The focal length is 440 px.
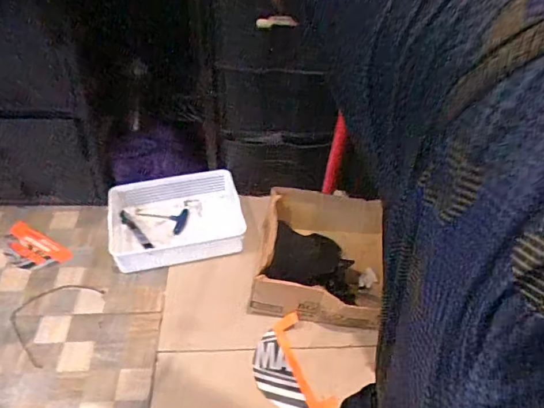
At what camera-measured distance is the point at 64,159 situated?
1.157 m

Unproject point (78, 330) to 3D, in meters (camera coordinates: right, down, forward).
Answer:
(-0.430, 0.280, 0.980)

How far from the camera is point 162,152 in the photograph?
116.4cm

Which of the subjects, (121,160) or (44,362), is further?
(121,160)

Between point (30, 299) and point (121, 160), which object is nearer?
point (30, 299)

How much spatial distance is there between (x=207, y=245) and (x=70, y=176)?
1.436 ft

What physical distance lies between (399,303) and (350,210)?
82.8cm

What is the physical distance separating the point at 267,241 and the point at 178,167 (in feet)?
1.085

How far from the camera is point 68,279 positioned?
106.6 centimetres

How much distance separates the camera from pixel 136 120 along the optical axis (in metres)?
1.071

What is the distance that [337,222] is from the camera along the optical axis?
3.793 feet

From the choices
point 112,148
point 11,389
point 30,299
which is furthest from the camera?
point 112,148

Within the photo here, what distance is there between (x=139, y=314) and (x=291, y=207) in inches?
17.51

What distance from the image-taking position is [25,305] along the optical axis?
1011 mm

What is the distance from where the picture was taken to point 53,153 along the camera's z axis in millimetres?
1143

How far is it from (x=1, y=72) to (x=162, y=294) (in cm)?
60.8

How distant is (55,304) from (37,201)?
34.6cm

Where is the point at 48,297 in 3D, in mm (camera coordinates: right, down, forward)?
(-521, 217, 1028)

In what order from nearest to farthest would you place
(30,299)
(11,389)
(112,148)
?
(11,389) → (30,299) → (112,148)

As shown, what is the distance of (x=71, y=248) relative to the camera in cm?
115.2

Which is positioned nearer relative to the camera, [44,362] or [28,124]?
[44,362]

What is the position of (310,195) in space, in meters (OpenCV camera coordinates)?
(0.096, -0.021, 1.110)

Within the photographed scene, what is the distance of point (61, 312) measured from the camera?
1004 mm
